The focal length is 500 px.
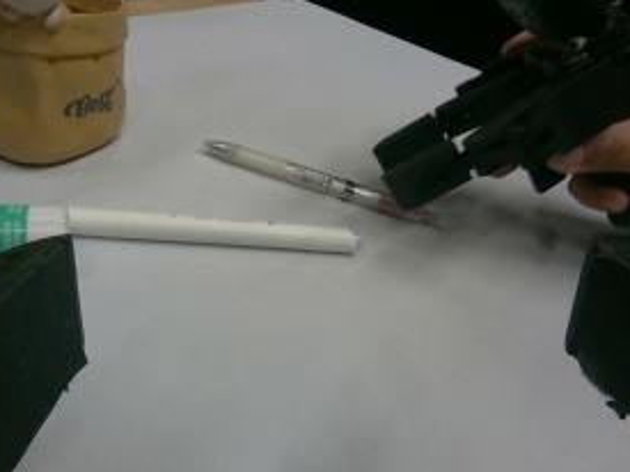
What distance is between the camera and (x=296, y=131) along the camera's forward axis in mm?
360

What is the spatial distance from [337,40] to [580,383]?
44.4 cm

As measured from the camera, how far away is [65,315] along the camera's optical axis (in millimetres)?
75

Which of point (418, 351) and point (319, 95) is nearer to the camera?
point (418, 351)

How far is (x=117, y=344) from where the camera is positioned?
18.2 cm

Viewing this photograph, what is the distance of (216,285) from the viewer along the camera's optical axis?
0.220m

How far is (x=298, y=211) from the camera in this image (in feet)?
0.924

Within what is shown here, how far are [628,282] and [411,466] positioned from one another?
4.88 inches

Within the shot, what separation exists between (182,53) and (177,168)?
0.613 feet

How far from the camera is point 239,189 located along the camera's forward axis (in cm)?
28.4

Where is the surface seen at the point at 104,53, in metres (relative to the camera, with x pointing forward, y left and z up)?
(0.245, 0.108, 0.093)

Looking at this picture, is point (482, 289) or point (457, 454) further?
point (482, 289)

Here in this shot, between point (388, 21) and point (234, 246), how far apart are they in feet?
3.866

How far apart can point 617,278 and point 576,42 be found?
0.674 feet

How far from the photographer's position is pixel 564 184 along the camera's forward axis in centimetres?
40.2

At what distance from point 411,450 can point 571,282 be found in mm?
167

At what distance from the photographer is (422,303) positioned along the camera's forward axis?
0.247 m

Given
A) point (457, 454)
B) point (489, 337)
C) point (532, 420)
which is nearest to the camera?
point (457, 454)

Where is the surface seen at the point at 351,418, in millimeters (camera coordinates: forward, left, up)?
(185, -13, -67)

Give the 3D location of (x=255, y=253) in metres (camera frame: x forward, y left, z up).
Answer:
(0.244, 0.030, -0.008)

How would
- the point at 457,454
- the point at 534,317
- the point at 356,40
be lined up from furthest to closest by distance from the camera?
the point at 356,40
the point at 534,317
the point at 457,454

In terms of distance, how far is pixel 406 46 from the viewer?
1.995ft

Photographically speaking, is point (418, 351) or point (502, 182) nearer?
point (418, 351)
